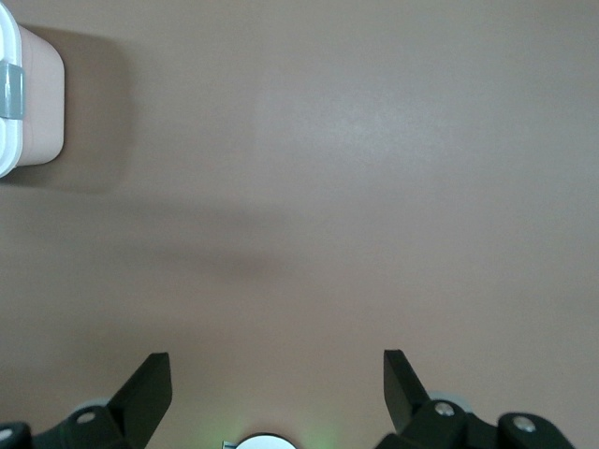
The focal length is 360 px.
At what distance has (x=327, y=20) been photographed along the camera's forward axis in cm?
57.5

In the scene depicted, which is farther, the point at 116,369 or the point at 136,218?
the point at 116,369

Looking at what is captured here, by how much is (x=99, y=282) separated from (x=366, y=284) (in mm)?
483

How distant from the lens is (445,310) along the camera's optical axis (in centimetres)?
66.2

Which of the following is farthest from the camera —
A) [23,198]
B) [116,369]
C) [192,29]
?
[116,369]

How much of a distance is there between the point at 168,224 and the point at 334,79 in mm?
377

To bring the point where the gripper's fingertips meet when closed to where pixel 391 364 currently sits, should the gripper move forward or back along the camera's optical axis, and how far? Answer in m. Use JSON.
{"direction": "back", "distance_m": 0.020}

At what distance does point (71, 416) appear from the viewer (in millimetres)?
104

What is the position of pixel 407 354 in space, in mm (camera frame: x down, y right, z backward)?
(243, 199, -678)

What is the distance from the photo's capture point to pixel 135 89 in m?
0.593

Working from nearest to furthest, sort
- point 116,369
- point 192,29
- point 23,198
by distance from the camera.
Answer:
1. point 192,29
2. point 23,198
3. point 116,369

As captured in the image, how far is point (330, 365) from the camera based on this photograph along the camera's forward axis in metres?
0.681

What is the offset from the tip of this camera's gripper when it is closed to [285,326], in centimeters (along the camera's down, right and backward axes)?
(12.6, -1.8, -50.3)

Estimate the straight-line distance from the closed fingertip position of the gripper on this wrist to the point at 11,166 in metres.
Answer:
0.491

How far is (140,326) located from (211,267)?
0.180 metres

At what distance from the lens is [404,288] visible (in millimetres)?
654

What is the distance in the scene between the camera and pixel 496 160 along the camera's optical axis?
614 millimetres

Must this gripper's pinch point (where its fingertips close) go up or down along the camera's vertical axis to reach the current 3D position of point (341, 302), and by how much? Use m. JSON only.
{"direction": "down", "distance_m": 0.080}

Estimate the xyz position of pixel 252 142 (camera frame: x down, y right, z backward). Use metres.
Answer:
(-0.140, -0.083, -0.609)

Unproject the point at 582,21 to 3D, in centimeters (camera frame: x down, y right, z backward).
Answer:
(-32.6, 44.9, -57.6)

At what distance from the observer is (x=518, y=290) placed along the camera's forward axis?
0.655 meters

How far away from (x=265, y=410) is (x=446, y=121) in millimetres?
625

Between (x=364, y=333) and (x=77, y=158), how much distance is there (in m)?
0.593

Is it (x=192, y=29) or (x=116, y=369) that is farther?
(x=116, y=369)

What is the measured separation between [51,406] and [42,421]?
38 mm

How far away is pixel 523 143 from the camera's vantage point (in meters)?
0.609
